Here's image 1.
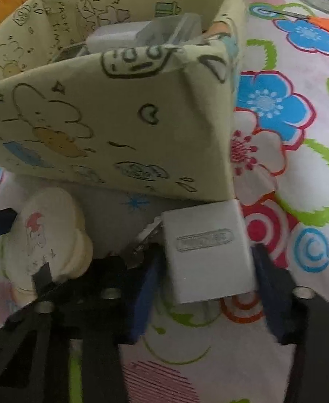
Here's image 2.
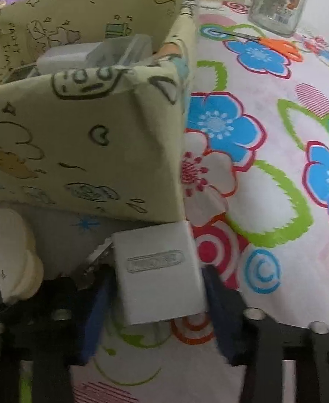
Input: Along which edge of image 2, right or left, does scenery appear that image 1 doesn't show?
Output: right
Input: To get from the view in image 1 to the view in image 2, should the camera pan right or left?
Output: right
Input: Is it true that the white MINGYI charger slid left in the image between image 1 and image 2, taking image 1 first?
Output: yes
